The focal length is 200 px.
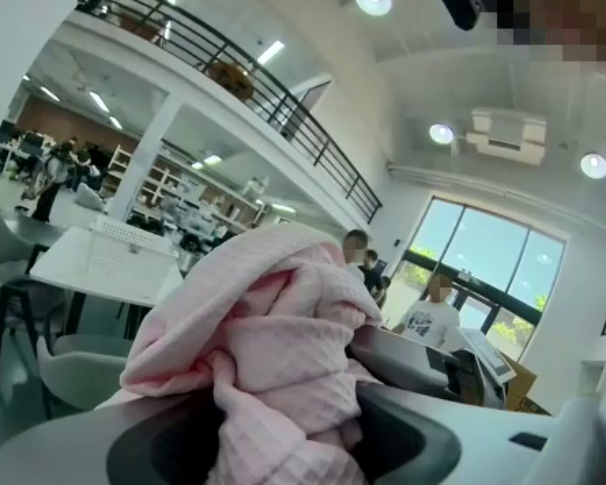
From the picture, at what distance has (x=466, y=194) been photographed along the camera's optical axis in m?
4.390

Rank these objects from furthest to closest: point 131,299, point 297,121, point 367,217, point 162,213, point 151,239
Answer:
point 367,217 > point 297,121 > point 162,213 > point 151,239 > point 131,299

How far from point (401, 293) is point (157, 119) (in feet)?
18.907

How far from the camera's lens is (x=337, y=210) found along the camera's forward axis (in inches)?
181.94

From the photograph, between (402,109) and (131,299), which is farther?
(402,109)

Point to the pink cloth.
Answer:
(292, 393)

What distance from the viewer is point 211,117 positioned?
2651 mm

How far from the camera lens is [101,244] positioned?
0.497m

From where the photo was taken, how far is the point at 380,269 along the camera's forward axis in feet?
16.581

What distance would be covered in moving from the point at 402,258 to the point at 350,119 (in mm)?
3528

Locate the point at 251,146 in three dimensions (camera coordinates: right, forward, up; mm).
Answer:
(-787, 3133, 1534)

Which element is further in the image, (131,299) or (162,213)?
(162,213)

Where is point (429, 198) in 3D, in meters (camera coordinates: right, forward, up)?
(3.290, 5.054, 1.234)

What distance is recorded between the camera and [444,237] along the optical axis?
4.618 metres

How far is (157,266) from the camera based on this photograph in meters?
0.652

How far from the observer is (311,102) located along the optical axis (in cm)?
410.1

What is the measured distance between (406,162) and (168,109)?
575.9cm

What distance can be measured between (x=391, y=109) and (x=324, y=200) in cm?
307.0
